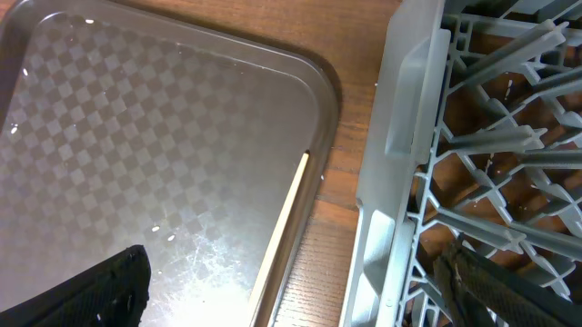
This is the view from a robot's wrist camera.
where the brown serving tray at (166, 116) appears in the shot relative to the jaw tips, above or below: above
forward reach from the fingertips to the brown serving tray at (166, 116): 17 cm
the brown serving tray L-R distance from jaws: 10 cm left
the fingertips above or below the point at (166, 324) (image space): above
